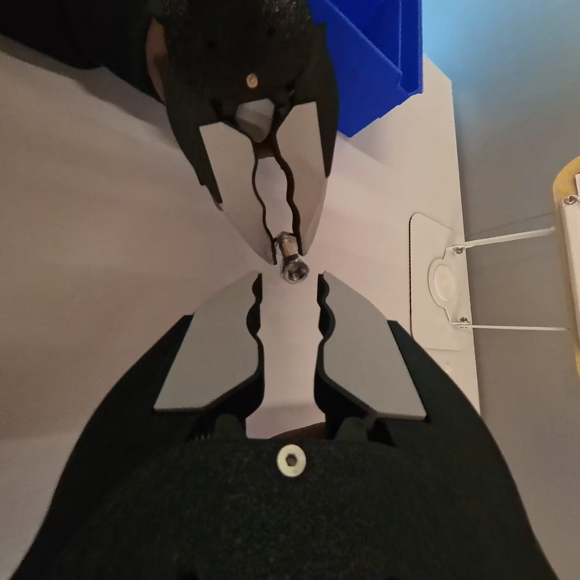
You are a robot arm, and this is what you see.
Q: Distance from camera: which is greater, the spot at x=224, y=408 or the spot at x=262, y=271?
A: spot at x=262, y=271
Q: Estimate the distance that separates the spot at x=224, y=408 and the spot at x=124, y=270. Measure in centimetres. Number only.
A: 17.5
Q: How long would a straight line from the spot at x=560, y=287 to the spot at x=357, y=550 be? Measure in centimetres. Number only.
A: 53.7
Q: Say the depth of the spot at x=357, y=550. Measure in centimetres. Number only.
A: 3.8
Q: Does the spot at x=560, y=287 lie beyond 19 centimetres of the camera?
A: yep
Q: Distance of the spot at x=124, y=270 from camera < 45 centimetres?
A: yep
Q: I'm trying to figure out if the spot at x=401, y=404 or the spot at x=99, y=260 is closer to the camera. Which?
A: spot at x=401, y=404
